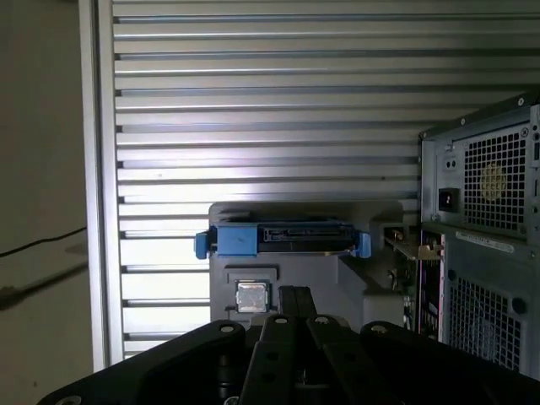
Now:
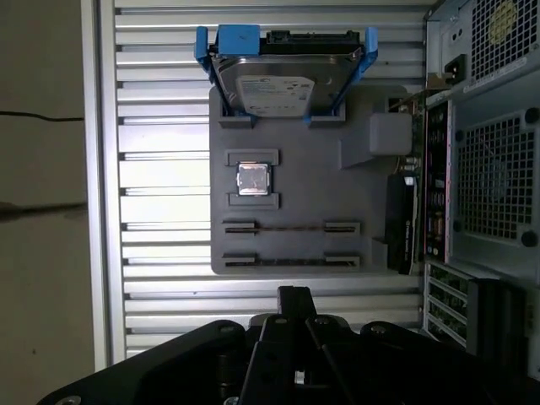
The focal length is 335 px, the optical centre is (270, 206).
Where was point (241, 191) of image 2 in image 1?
[241, 309]
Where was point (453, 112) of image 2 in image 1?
[446, 248]
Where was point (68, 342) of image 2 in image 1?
[69, 375]
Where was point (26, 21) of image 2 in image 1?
[27, 57]
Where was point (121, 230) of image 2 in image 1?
[123, 339]
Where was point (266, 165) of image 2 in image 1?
[264, 284]
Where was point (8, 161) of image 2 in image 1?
[9, 196]
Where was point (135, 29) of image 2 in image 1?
[135, 145]
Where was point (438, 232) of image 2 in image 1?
hidden
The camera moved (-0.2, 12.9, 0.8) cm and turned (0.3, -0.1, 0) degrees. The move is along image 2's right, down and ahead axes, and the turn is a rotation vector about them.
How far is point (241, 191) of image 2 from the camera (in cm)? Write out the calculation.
Same point in image 1: (241, 309)
Lens distortion: small
Corrected for the turn = (241, 309) rotated by (-0.3, 0.1, 0) degrees = (242, 311)
Parallax in y = 311 - 191 = 120 px
Pixels from centre = 311 - 206 = 105 px
Depth = (focal length * move down - pixels from centre * move ahead) / parallax = (335 * 12.9 - 105 * 0.8) / 120 = (4321.5 - 84) / 120 = 4237.5 / 120 = 35.3 cm
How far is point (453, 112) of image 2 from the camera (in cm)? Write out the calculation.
Same point in image 1: (446, 248)
Lens distortion: small
Corrected for the turn = (446, 248) rotated by (-0.3, 0.1, 0) degrees = (447, 250)
Parallax in y = 250 - 112 = 138 px
Pixels from centre = 250 - 206 = 44 px
Depth = (focal length * move down - pixels from centre * move ahead) / parallax = (335 * 12.9 - 44 * 0.8) / 138 = (4321.5 - 35.2) / 138 = 4286.3 / 138 = 31.1 cm
